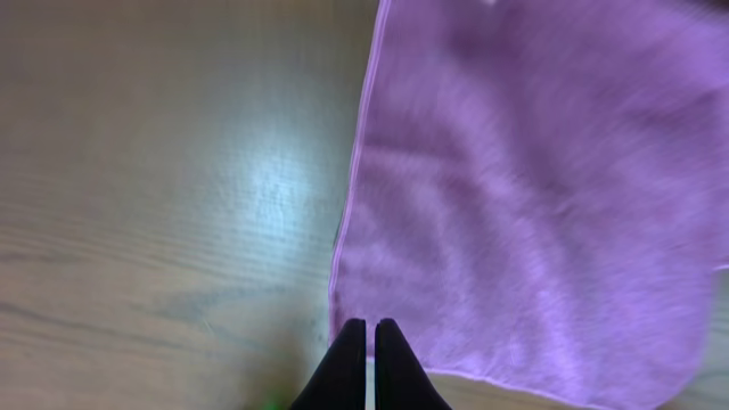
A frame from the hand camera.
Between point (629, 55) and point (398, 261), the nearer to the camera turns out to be point (629, 55).
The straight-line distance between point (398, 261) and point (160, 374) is 23 cm.
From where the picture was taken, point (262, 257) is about 25 cm away.
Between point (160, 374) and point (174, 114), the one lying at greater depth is point (160, 374).
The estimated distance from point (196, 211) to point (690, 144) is 30 cm.
